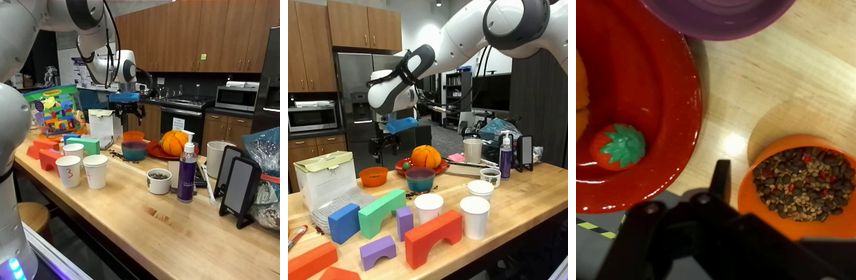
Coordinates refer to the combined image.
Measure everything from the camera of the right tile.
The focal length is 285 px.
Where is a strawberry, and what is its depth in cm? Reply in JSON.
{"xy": [621, 147], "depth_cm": 24.9}
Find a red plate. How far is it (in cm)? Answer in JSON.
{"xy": [678, 93], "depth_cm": 24.6}
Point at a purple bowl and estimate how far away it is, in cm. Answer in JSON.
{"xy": [722, 33], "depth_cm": 18.8}
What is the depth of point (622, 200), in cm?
29.6
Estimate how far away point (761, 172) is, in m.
0.28
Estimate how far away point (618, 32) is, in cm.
23.9
